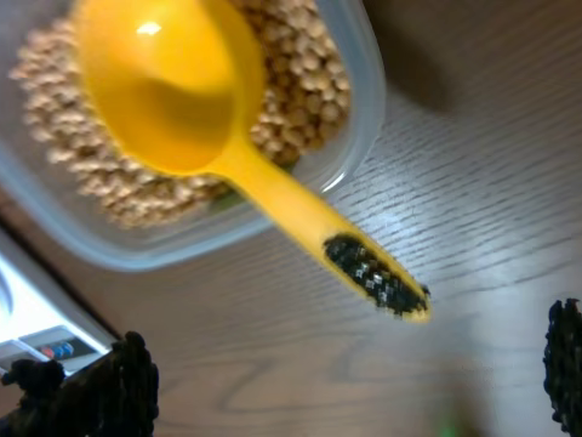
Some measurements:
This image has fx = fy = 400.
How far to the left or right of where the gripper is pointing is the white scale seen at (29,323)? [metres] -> Just about 0.249 m to the left.
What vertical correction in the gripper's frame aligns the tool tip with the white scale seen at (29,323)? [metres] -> Move 0.139 m down.
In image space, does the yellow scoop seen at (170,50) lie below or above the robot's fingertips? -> The yellow scoop seen at (170,50) appears above the robot's fingertips in the photo.
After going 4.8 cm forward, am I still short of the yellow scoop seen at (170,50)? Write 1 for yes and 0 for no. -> 1
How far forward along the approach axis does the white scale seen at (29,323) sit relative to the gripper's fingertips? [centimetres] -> Around 17.9 cm forward.
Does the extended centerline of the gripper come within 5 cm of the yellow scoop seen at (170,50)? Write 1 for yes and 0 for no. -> 0
